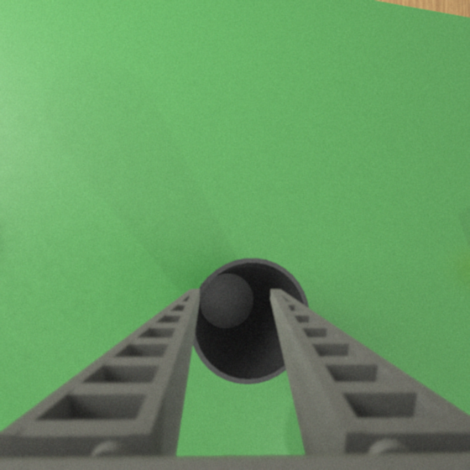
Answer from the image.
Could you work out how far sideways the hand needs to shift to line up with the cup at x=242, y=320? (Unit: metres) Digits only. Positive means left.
-0.010

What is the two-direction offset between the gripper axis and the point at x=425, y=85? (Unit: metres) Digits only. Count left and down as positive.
-0.211, -0.130

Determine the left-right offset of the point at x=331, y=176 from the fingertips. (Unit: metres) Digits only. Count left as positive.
-0.100

